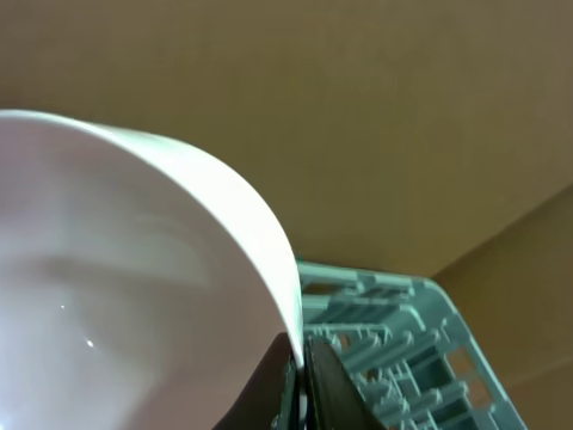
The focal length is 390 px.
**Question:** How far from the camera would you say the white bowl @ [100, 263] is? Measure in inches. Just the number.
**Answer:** 5.0

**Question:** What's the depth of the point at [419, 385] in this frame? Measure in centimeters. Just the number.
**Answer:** 43.5

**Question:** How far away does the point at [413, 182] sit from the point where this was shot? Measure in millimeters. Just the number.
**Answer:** 334

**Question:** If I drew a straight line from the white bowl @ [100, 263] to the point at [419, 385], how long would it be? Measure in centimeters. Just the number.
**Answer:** 41.5

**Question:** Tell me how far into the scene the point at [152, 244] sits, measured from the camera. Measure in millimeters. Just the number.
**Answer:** 124

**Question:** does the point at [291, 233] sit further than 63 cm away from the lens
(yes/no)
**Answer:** No.

